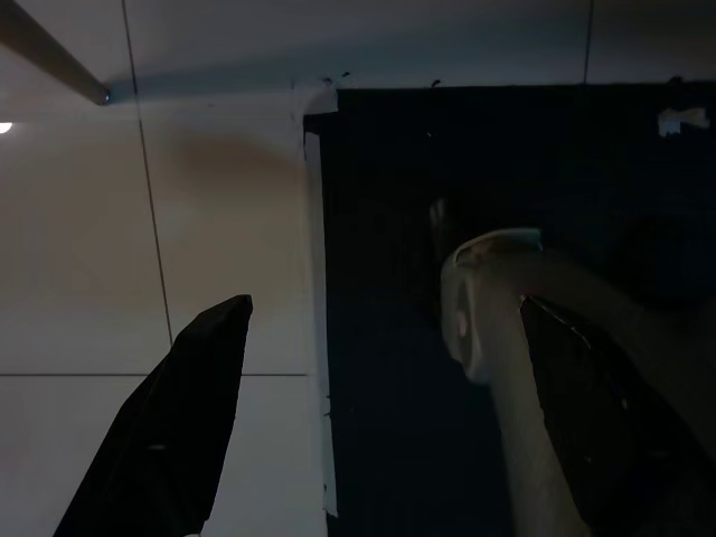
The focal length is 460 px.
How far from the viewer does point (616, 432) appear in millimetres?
72

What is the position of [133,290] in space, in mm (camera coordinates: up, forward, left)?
(-38, 664, 333)

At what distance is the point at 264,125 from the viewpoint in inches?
23.55

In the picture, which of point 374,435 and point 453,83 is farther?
point 374,435

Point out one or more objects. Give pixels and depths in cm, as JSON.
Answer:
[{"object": "black mat", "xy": [449, 157], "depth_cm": 59.8}]

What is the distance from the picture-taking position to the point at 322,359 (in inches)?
26.72

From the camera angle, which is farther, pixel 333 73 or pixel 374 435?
pixel 374 435

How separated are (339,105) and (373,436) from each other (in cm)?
49.2

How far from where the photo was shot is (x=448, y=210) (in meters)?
0.612

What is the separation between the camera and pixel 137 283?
0.662 meters

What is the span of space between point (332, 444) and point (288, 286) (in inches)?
10.50

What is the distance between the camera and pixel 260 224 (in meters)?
0.630

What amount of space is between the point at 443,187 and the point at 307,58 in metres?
0.241

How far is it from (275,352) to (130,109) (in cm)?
38.9

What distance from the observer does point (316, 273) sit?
64.3 centimetres

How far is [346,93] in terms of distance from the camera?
0.584m

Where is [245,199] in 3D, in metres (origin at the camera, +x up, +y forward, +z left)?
(0.089, 0.624, 0.158)
